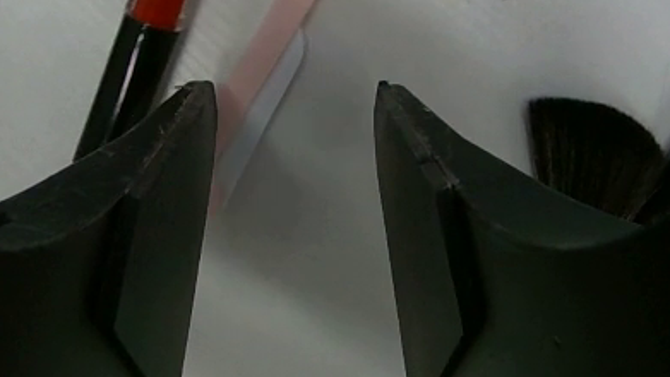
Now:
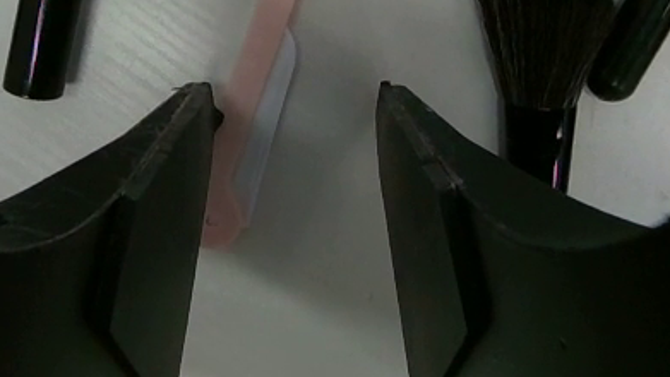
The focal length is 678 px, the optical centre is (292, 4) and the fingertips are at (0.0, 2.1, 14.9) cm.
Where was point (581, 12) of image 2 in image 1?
[632, 167]
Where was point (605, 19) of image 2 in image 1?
[655, 174]
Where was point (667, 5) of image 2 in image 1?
out of view
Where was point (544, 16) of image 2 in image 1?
[595, 165]
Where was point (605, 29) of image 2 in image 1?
[654, 184]
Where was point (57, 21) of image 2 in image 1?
[132, 104]
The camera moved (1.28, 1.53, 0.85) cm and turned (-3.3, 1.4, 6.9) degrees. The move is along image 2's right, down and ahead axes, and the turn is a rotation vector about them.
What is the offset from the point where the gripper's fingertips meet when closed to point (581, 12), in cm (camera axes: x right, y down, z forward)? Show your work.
In image 1: (632, 167)
Lens distortion: small
Corrected for the turn = (632, 167) rotated by (3.3, -1.4, -6.9) degrees = (623, 85)
Disparity in y = 85 - 12 = 73 px
Pixels from centre = 85 - 4 = 81 px
Depth = (focal length * move down - pixels from centre * move ahead) / disparity = (678 * 1.53 - 81 * 0.85) / 73 = (1037.34 - 68.85) / 73 = 968.49 / 73 = 13.3 cm
Right of the camera = (x - centre x) * depth / focal length = (581 - 292) * 13.3 / 678 = 5.7 cm
Down from the camera = (y - centre y) * depth / focal length = (12 - 4) * 13.3 / 678 = 0.2 cm
From the fingertips = (right, down, depth) - fingertips = (5.7, 0.2, 13.3) - (0.0, 2.1, 14.9) = (5.7, -1.9, -1.6) cm
Between the fingers? no
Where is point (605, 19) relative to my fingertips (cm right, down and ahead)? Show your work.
In image 1: (655, 174)
Lens distortion: small
Corrected for the turn = (655, 174) rotated by (3.3, -1.4, -6.9) degrees = (645, 89)
Disparity in y = 89 - 19 = 70 px
Pixels from centre = 89 - 4 = 85 px
Depth = (focal length * move down - pixels from centre * move ahead) / disparity = (678 * 1.53 - 85 * 0.85) / 70 = (1037.34 - 72.25) / 70 = 965.09 / 70 = 13.8 cm
Right of the camera = (x - centre x) * depth / focal length = (605 - 292) * 13.8 / 678 = 6.4 cm
Down from the camera = (y - centre y) * depth / focal length = (19 - 4) * 13.8 / 678 = 0.3 cm
From the fingertips = (right, down, depth) - fingertips = (6.4, 0.3, 13.8) - (0.0, 2.1, 14.9) = (6.4, -1.8, -1.1) cm
Between the fingers? no
